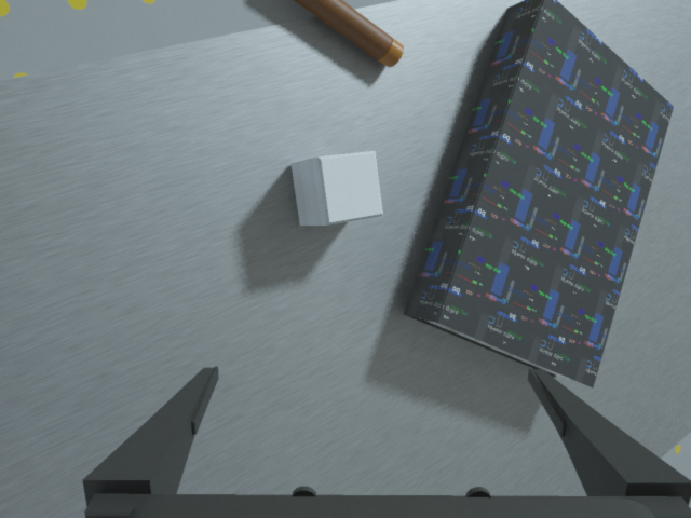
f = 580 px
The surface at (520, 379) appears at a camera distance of 43.4cm.
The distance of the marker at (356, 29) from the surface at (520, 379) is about 27.4cm.
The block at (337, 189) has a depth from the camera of 30.8cm.
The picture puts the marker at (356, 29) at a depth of 33.4cm.
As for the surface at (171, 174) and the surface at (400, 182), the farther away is the surface at (400, 182).
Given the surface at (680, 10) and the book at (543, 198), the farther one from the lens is the surface at (680, 10).
